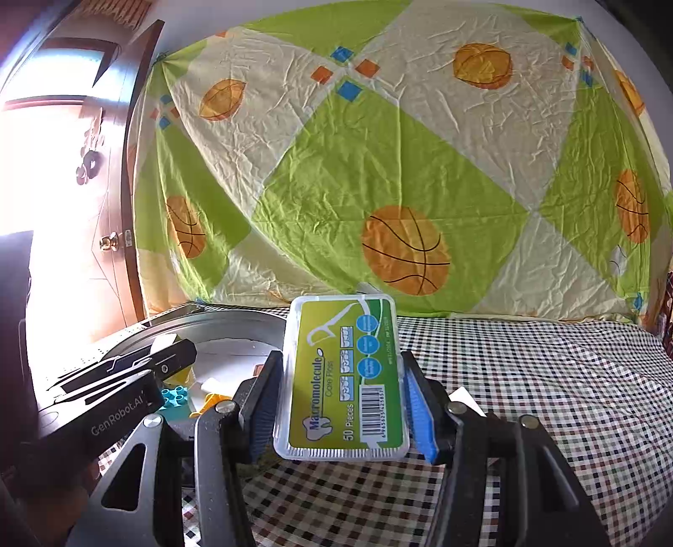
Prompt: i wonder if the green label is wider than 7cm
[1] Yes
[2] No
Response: 2

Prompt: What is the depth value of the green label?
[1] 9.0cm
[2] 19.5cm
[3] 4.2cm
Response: 1

